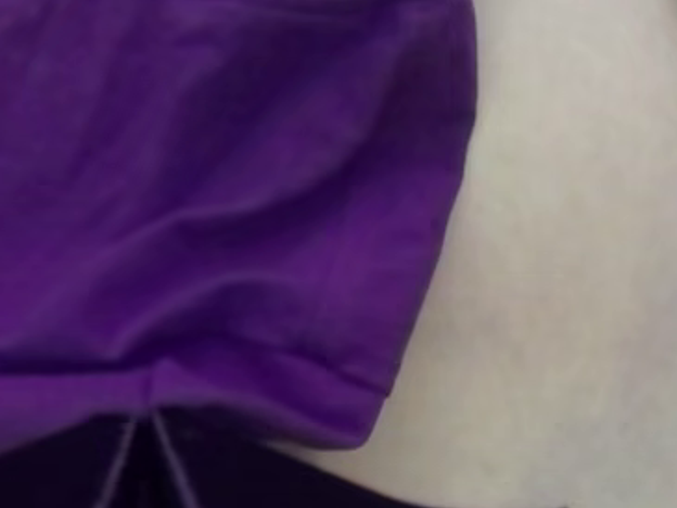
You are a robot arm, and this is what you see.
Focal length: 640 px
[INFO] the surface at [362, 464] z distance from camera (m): 0.162
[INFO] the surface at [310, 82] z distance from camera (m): 0.149
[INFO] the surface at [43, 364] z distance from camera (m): 0.146
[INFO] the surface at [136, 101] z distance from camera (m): 0.150
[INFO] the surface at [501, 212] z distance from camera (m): 0.170
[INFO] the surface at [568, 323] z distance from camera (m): 0.173
